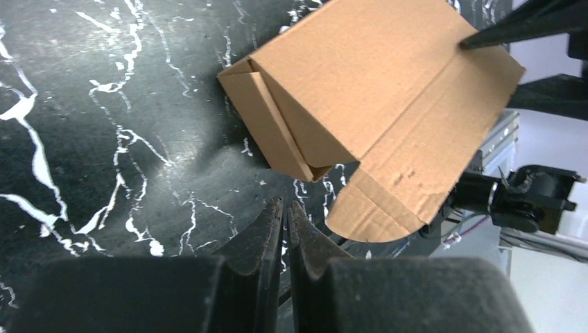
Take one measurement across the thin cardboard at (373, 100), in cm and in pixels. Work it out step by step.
True span ≈ 18.5 cm
Endpoints: (294, 177), (461, 17)
Span in the image = sqrt((461 - 294)^2 + (177 - 17)^2) = 231 px
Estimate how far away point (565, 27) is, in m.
0.18
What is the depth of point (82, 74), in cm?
17.0
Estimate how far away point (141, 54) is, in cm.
18.7
